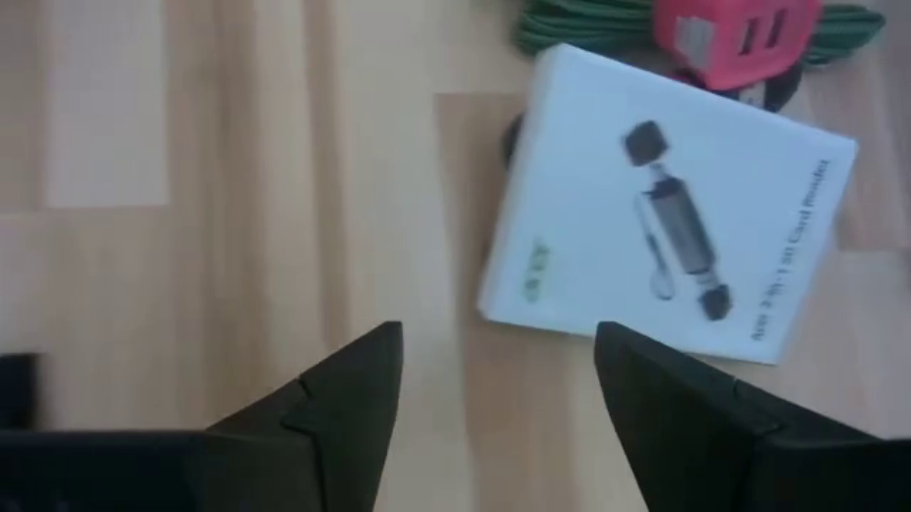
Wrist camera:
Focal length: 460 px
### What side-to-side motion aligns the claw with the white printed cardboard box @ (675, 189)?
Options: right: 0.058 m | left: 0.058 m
right: 0.058 m

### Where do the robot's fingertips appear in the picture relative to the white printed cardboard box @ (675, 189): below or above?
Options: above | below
below

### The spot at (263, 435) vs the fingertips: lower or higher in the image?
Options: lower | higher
lower

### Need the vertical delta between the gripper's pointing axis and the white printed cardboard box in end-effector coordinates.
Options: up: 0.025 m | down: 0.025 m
up: 0.025 m

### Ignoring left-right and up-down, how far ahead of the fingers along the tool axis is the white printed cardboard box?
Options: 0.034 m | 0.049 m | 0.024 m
0.049 m

